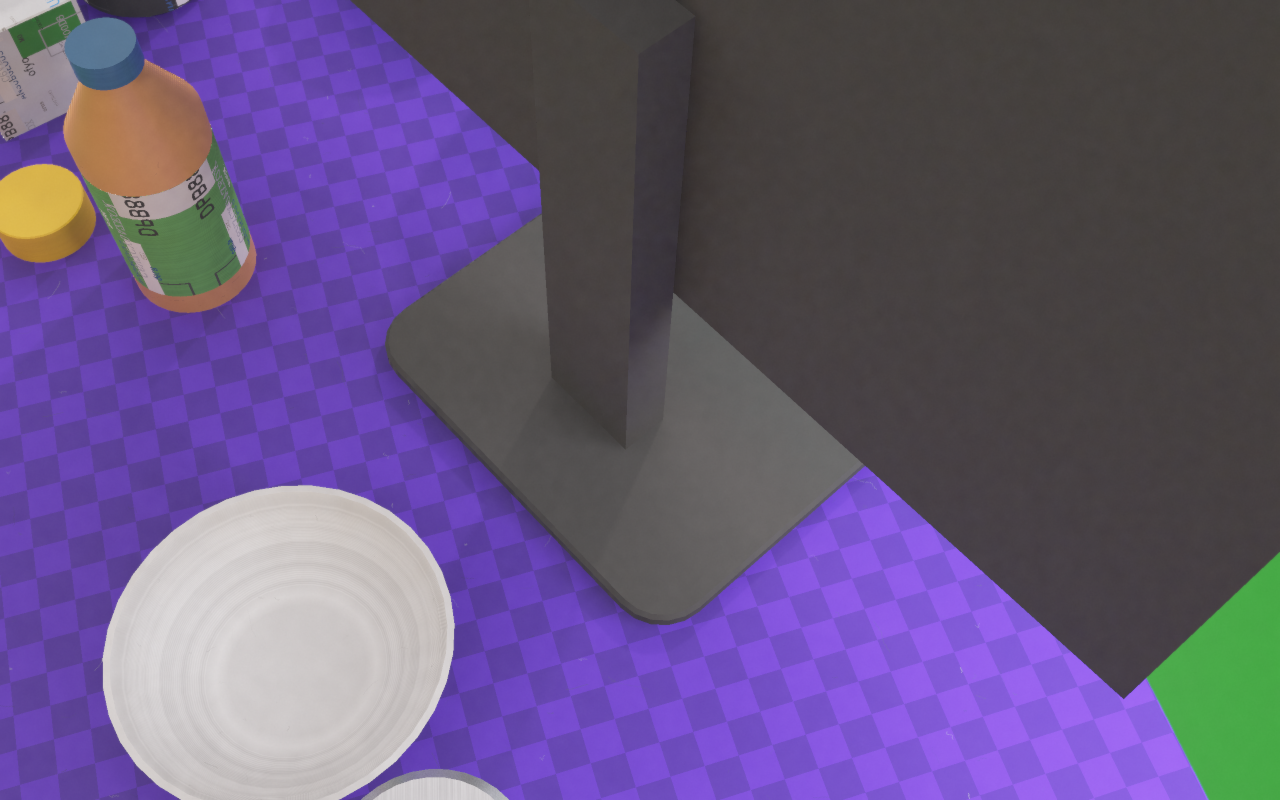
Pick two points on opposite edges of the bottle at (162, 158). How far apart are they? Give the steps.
Actual size: about 6.2 cm
Edges: (91, 194), (213, 133)
Size in the image = sqrt((213 - 91)^2 + (194 - 133)^2) = 136 px
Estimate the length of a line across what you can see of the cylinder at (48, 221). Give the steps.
Actual size: about 5.3 cm
Edges: (48, 164), (48, 261)
Size in the image = 261 - 164 = 97 px
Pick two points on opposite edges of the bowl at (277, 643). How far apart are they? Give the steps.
Actual size: about 14.7 cm
Edges: (105, 643), (453, 643)
Size in the image = 453 - 105 = 348 px
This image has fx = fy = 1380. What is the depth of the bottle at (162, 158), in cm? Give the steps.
Distance from the camera = focal length * actual size / size in the image = 1380 * 6.2 / 136 = 62.9 cm
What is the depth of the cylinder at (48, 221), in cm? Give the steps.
Distance from the camera = focal length * actual size / size in the image = 1380 * 5.3 / 97 = 75.4 cm
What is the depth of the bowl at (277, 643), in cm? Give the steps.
Distance from the camera = focal length * actual size / size in the image = 1380 * 14.7 / 348 = 58.3 cm
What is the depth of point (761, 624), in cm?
64.2
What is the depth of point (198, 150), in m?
0.64
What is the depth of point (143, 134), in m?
0.61
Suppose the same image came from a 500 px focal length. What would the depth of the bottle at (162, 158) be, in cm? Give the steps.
Distance from the camera = focal length * actual size / size in the image = 500 * 6.2 / 136 = 22.8 cm
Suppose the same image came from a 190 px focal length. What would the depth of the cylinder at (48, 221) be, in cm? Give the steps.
Distance from the camera = focal length * actual size / size in the image = 190 * 5.3 / 97 = 10.4 cm
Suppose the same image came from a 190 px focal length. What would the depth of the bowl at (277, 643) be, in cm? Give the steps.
Distance from the camera = focal length * actual size / size in the image = 190 * 14.7 / 348 = 8.0 cm
